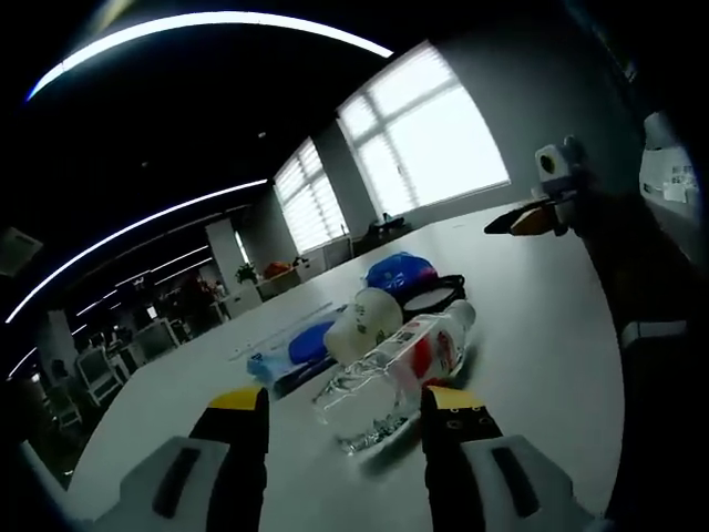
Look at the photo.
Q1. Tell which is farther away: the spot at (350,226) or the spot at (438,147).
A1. spot at (350,226)

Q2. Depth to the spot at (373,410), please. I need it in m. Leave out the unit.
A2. 0.14

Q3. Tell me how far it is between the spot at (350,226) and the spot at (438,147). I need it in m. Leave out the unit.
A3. 1.98

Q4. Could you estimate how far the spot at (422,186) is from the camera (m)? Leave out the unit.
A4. 2.67

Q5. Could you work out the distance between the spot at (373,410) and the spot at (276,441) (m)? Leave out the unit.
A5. 0.12

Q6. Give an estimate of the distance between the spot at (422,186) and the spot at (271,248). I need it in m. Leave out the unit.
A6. 4.08

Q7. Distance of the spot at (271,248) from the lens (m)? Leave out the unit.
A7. 5.55

